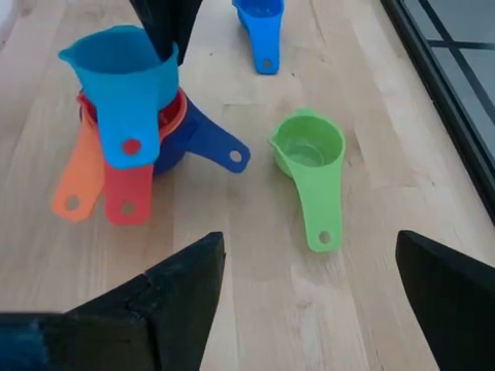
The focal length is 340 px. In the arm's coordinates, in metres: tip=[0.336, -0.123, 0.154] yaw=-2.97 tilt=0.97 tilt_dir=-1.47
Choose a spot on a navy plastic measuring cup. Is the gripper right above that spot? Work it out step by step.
Navy plastic measuring cup: pixel (200, 138)
Where the gripper would land: (264, 339)
Gap right in the picture ≈ -0.061 m
Gap up in the picture ≈ 0.139 m
Picture right, in the arm's axes = (cos(yaw), sin(yaw)) = (cos(-2.97), sin(-2.97)) = (-0.985, -0.171)
Picture up, in the arm's axes = (-sin(yaw), cos(yaw)) = (0.171, -0.985)
Move = gap right × picture right + gap up × picture up = -0.061 × (-0.985, -0.171) + 0.139 × (0.171, -0.985) = (0.084, -0.126) m
New position = tip + move = (0.336, -0.123) + (0.084, -0.126) = (0.420, -0.249) m
Length of the move = √(0.084² + (-0.126)²) = 0.151 m
Lined up (within 0.02 m)? 0.151 ≥ 0.02, so no
